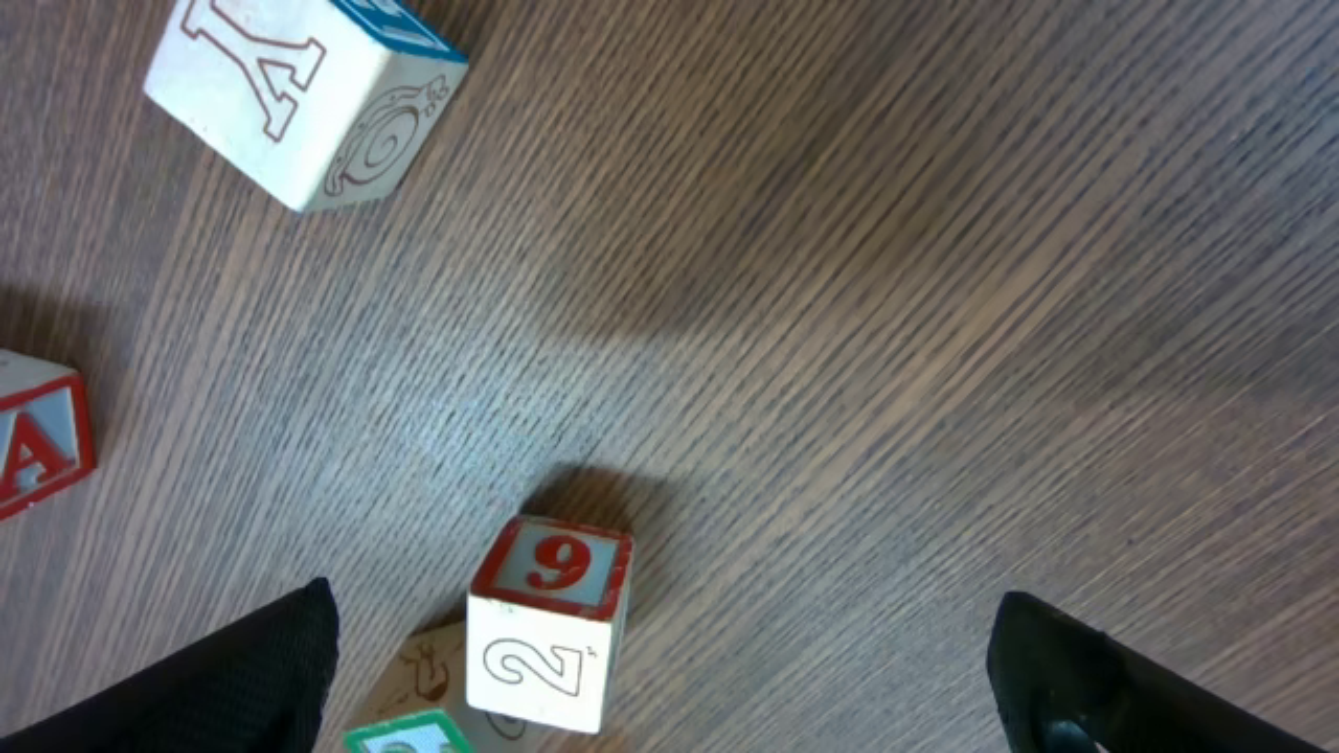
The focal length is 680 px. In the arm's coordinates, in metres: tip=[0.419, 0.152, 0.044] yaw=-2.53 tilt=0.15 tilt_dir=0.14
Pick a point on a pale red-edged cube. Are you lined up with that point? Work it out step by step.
Pale red-edged cube: at (44, 400)
Where the gripper would land: (699, 449)
Gap right in the picture ≈ -0.148 m
Gap up in the picture ≈ 0.007 m
Picture right, in the arm's axes = (cos(yaw), sin(yaw)) = (cos(-2.53), sin(-2.53)) = (-0.819, -0.574)
Picture up, in the arm's axes = (-sin(yaw), cos(yaw)) = (0.574, -0.819)
Move = gap right × picture right + gap up × picture up = -0.148 × (-0.819, -0.574) + 0.007 × (0.574, -0.819) = (0.125, 0.079) m
Target = tip + move = (0.419, 0.152) + (0.125, 0.079) = (0.544, 0.231) m
Distance to move = √(0.125² + 0.079²) = 0.148 m
Lined up (within 0.02 m)? 0.148 ≥ 0.02, so no
